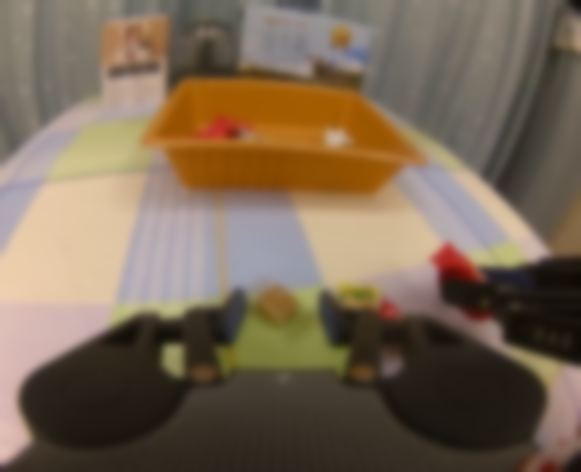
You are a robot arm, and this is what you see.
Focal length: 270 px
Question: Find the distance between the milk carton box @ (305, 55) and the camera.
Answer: Close to 46.3 centimetres.

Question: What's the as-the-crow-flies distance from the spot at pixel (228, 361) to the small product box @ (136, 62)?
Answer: Close to 52.0 centimetres.

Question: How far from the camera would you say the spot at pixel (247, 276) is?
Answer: Estimated at 19.0 centimetres.

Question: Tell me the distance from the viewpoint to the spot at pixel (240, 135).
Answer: Close to 29.9 centimetres.

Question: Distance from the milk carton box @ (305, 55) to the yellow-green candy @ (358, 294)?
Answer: ~48.9 centimetres

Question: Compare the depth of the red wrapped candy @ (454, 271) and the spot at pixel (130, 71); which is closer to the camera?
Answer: The red wrapped candy @ (454, 271) is in front.

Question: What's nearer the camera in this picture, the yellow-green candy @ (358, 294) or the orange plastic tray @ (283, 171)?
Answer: It's the yellow-green candy.

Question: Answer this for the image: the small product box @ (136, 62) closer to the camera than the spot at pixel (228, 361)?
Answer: nope

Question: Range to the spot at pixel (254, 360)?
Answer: The depth is 14.4 centimetres.

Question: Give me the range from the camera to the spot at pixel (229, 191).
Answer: Its depth is about 26.1 centimetres.

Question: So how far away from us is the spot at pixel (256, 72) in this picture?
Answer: Around 46.7 centimetres.

